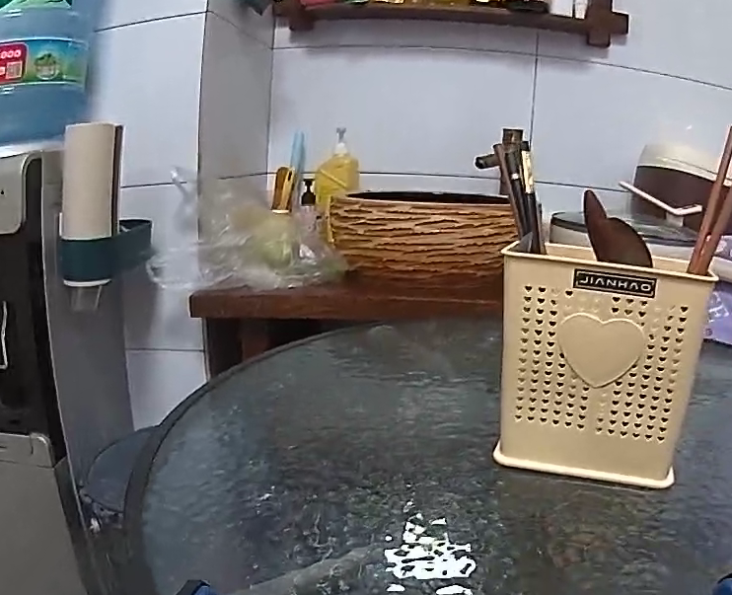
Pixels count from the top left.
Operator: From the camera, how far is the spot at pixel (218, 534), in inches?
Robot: Roughly 13.6 inches.
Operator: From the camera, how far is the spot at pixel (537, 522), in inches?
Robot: Roughly 13.7 inches.
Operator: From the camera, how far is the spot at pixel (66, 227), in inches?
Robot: Roughly 32.1 inches.
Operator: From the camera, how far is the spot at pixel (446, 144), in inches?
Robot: Roughly 52.7 inches.
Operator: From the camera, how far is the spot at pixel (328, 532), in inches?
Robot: Roughly 13.6 inches.
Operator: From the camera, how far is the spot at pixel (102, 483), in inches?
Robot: Roughly 34.7 inches.
